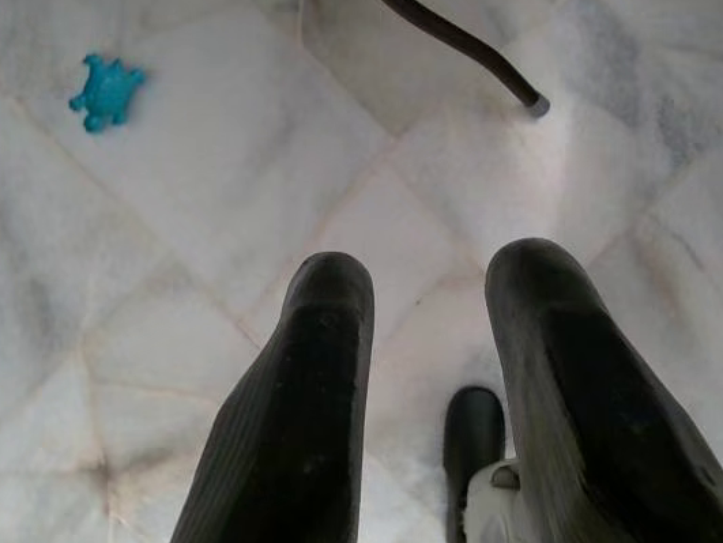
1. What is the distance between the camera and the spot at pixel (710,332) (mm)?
663
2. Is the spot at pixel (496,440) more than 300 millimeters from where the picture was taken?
Yes
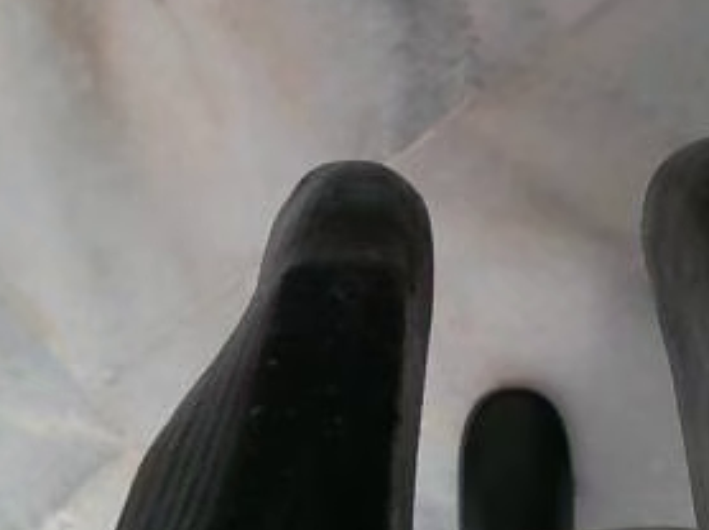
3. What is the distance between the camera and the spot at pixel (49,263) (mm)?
692
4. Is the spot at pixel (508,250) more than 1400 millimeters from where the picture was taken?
No
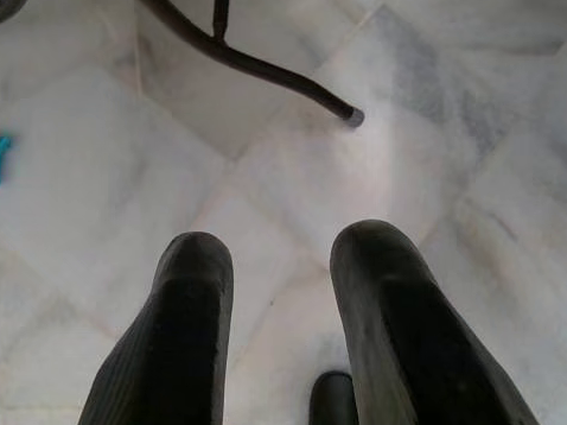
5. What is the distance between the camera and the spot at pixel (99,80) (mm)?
680
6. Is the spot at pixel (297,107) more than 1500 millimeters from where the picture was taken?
No
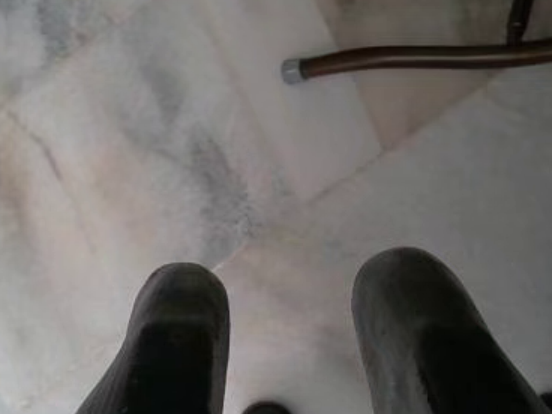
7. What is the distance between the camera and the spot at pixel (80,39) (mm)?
682
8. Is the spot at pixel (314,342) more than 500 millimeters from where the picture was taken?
Yes
